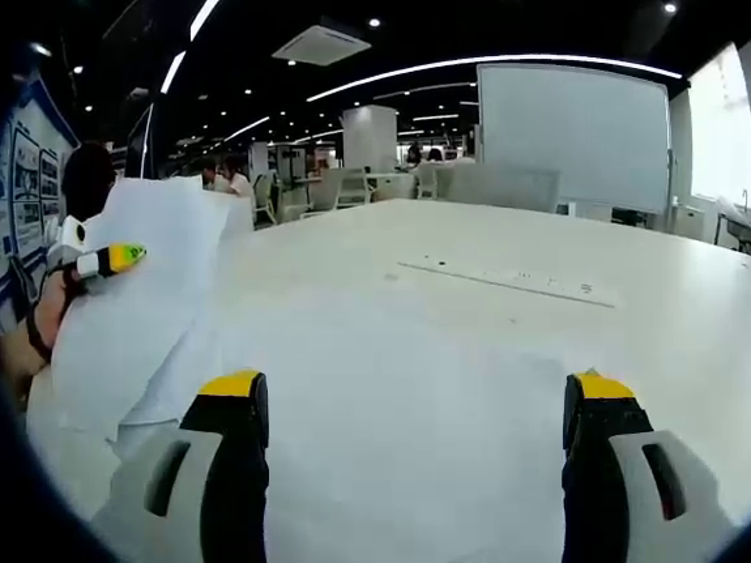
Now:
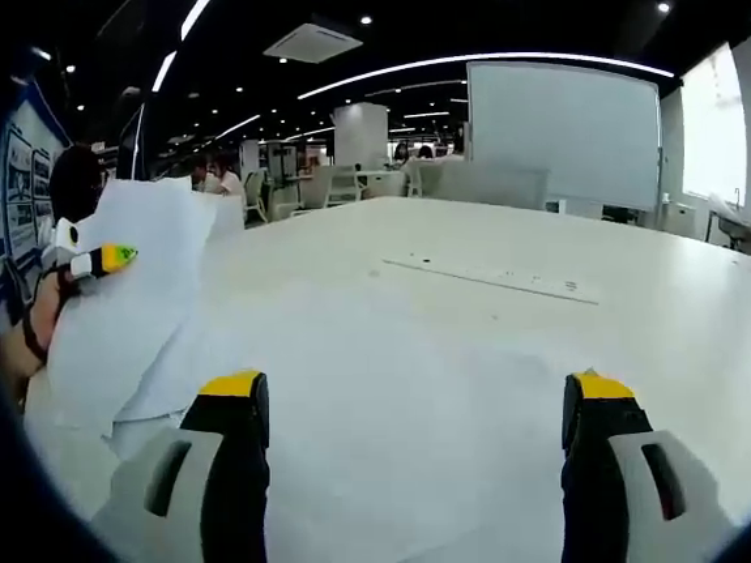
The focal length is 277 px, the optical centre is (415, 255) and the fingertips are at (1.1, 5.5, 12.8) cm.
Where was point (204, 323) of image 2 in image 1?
[214, 323]
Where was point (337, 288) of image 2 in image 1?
[351, 290]
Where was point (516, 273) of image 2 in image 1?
[532, 276]
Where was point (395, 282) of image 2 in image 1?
[407, 285]
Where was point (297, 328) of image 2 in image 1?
[310, 330]
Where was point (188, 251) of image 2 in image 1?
[199, 250]
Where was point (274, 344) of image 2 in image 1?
[286, 345]
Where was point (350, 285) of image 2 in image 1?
[362, 287]
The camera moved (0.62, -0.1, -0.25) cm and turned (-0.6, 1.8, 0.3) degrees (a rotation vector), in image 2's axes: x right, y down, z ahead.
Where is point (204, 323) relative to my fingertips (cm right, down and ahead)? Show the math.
Match in image 1: (214, 323)
Lens distortion: too large to triangulate
Estimated depth ≈ 22.4 cm
Right of the camera ≈ -22.5 cm
Down from the camera ≈ 7.3 cm
From the fingertips = (right, down, depth) - fingertips = (-22.5, 7.3, 22.4) - (1.1, 5.5, 12.8) = (-23.6, 1.8, 9.6) cm
Between the fingers? no
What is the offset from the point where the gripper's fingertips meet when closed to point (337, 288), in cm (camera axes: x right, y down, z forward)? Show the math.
Match in image 1: (351, 290)
Lens distortion: small
Corrected for the turn = (351, 290) rotated by (0.6, -1.8, -0.3) degrees = (342, 288)
Shift in x = 342 - 337 = 5 px, too small to triangulate
Estimated depth ≈ 32.0 cm
Right of the camera ≈ -9.4 cm
Down from the camera ≈ 3.9 cm
From the fingertips = (right, down, depth) - fingertips = (-9.4, 3.9, 32.0) - (1.1, 5.5, 12.8) = (-10.5, -1.6, 19.2) cm
Between the fingers? no
